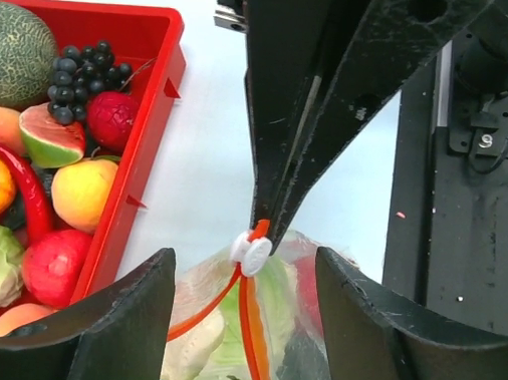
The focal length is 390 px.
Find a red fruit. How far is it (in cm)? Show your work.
Location: (52, 263)
Edges: (39, 301), (64, 230)
Size in the image = √((64 - 39)² + (301 - 230)²) = 75 px
Physical size ≈ 7.1 cm
Distance = focal length × physical size / size in the image = 390 × 7.1 / 75 = 36.9 cm
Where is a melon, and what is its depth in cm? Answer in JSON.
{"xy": [1, 47], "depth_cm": 42.3}
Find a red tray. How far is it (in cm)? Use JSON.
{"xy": [144, 33], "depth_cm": 47.0}
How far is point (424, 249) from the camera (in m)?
0.403
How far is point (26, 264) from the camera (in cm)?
37.4
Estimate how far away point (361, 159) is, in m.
0.438
